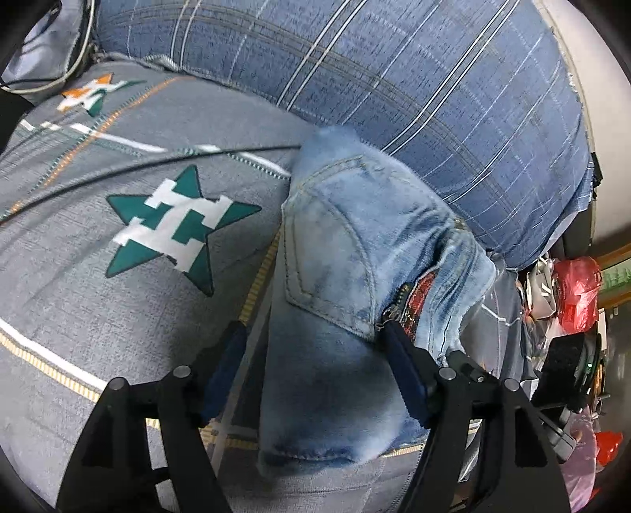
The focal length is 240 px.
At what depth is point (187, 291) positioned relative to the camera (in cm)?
13.0

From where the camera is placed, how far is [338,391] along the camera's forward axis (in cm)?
9.2

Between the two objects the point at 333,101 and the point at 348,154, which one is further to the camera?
the point at 333,101

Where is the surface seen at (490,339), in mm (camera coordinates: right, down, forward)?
(321, 142, 334)

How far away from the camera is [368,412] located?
88 mm

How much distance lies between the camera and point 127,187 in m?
0.126

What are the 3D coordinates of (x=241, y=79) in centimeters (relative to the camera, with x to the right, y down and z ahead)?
(-8.1, -20.6, 21.1)

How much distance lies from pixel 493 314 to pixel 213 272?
1.561 ft

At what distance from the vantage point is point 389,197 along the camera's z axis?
0.413ft

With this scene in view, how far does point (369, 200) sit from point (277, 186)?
3.74 inches

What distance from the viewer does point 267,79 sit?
21.5 cm

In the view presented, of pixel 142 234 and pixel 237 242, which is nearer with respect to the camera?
pixel 142 234

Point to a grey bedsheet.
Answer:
[99,284]

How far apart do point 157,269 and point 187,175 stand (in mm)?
73

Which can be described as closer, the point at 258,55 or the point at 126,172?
the point at 126,172

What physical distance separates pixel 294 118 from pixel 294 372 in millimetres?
264

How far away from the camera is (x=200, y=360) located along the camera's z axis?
79 mm

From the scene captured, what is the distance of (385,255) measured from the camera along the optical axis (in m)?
0.116
